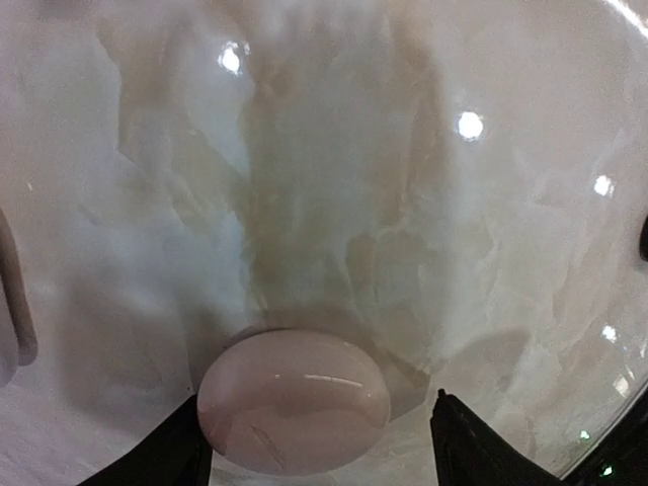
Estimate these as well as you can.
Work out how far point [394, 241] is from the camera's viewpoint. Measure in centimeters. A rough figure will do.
8 centimeters
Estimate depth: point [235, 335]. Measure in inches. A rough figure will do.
3 inches
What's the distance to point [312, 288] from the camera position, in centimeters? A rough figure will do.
8 centimeters
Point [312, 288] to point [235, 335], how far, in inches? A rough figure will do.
1 inch
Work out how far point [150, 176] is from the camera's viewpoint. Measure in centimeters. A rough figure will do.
6 centimeters
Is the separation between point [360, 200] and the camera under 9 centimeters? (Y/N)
Y
